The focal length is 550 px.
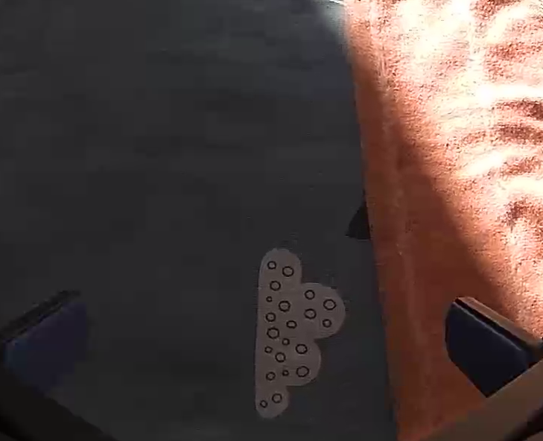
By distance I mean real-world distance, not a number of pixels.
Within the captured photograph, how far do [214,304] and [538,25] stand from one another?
390mm

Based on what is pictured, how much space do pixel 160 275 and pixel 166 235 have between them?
35 mm

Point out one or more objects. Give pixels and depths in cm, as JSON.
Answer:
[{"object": "rust-orange knit garment", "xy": [498, 144], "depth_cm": 43.4}]

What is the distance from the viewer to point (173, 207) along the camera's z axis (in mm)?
466

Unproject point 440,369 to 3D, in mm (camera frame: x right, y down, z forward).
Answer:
(128, 115, 403)

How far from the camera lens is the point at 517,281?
40.6 centimetres

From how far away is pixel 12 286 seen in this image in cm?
45.1

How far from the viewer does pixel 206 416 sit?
42.5 cm

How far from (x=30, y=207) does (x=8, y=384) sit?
16.96 inches

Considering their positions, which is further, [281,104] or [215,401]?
[281,104]

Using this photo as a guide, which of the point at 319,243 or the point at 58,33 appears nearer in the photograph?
the point at 319,243

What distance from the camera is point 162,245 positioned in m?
0.458

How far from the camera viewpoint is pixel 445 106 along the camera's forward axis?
45.5cm

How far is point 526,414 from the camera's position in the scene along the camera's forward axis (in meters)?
0.070

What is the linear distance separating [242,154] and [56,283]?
196 mm

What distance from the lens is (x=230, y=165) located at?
472 millimetres

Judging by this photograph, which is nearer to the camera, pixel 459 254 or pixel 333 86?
pixel 459 254

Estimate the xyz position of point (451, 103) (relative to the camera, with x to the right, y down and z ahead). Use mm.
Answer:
(155, -98, 454)
